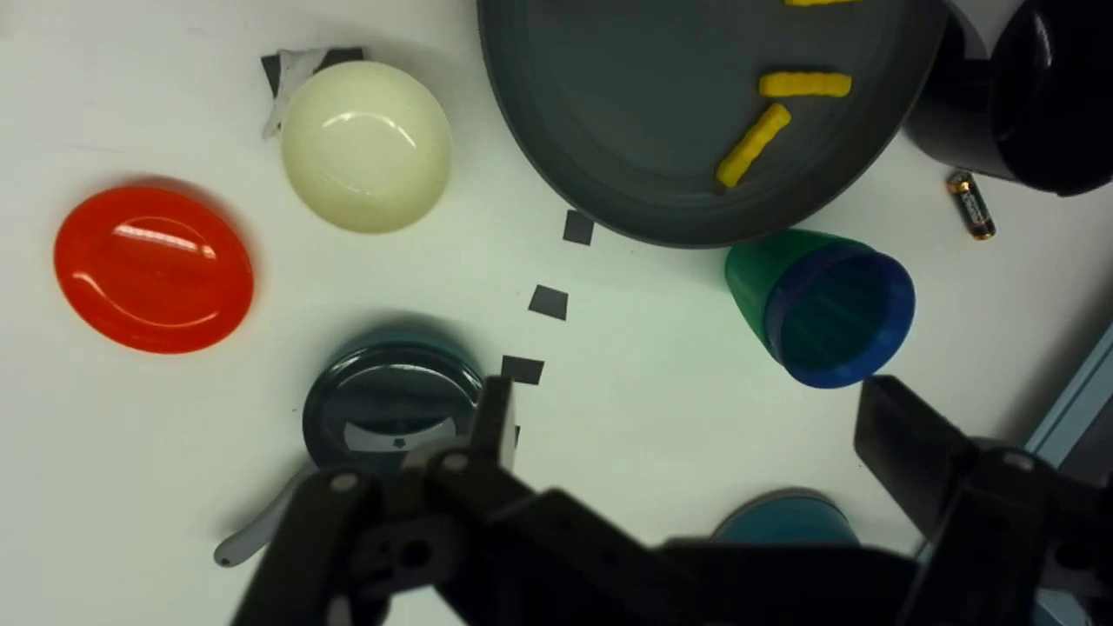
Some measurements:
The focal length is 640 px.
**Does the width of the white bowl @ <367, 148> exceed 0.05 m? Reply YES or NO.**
YES

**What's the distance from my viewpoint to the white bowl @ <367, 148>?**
0.340 m

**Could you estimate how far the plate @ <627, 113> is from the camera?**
0.364 m

